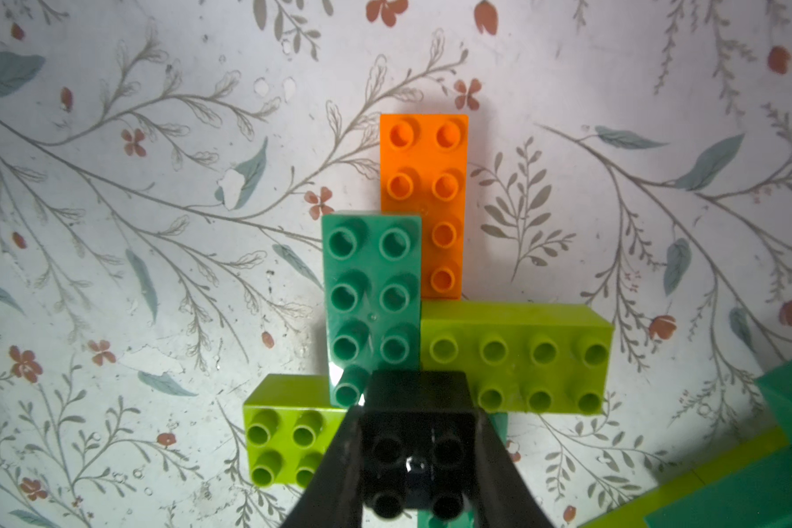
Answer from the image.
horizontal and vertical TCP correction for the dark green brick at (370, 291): Left: 1.6 cm / up: 3.6 cm.
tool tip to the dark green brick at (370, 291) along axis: 1.8 cm.
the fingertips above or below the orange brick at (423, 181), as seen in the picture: Below.
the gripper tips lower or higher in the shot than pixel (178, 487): Higher.
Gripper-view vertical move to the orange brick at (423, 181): Up.
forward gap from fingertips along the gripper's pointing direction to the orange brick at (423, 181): 4.3 cm.
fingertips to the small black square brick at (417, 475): 1.6 cm.
